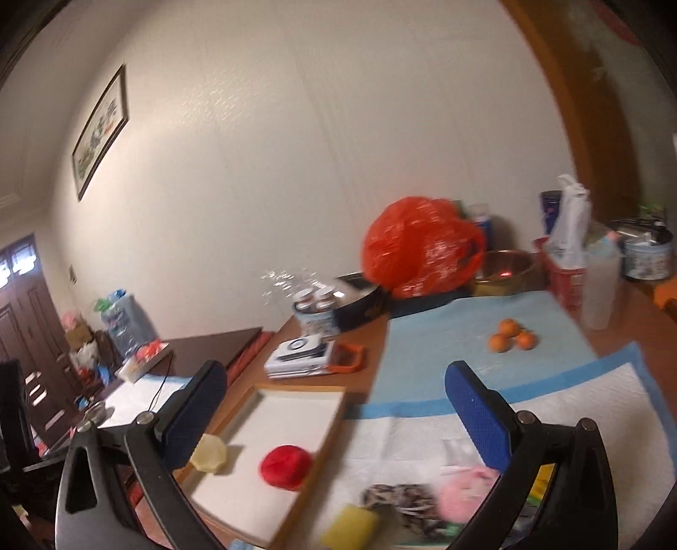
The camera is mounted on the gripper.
the orange plastic bag at (419, 250) further than 30 centimeters from cam
(Y/N) Y
the blue mat at (444, 347) further than 30 centimeters from cam
(Y/N) Y
pixel (373, 301) further than 38 centimeters from cam
(Y/N) Y
pixel (427, 361) further than 20 centimeters from cam
(Y/N) Y
pixel (438, 375) further than 80 centimeters from cam
(Y/N) N
